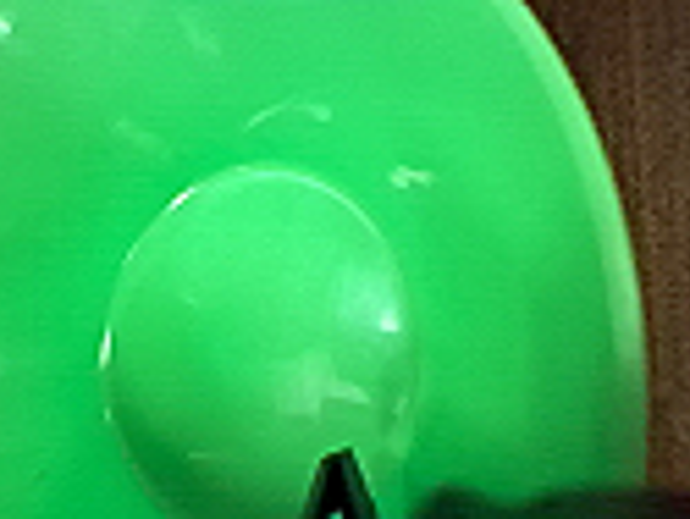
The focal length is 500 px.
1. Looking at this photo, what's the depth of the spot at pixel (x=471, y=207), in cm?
10.8 cm from the camera.
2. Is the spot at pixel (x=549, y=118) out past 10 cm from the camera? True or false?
false
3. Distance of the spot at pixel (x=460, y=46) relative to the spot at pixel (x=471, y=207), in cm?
Somewhere around 3.3 cm.
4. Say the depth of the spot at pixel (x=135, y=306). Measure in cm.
Depth: 19.8 cm.
